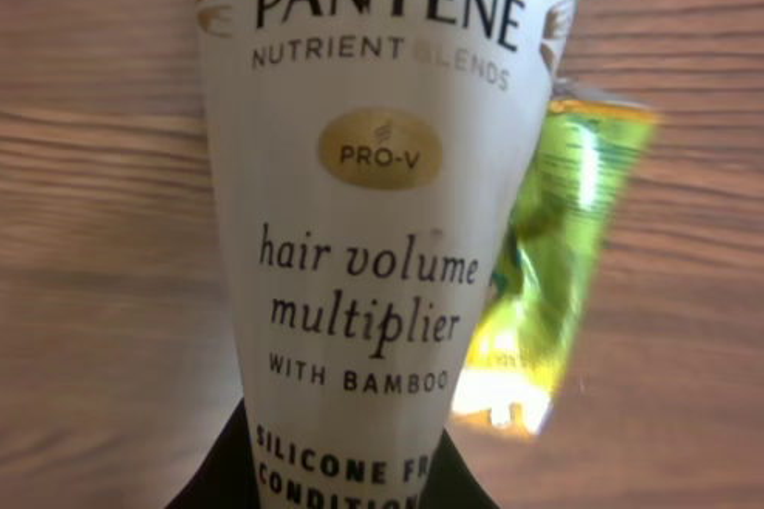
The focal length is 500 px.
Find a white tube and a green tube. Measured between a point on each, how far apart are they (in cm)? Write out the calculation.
White tube: at (382, 53), depth ≈ 5.4 cm
Green tube: at (599, 127), depth ≈ 15.7 cm
Gap across the image ≈ 8.2 cm
Depth gap = 15.7 - 5.4 = 10.3 cm
Distance = sqrt(gap across the image^2 + depth gap^2) = sqrt(8.2^2 + 10.3^2) = 13.2 cm
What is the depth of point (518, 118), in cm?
6.1
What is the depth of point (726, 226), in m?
0.23
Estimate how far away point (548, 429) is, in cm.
26.6
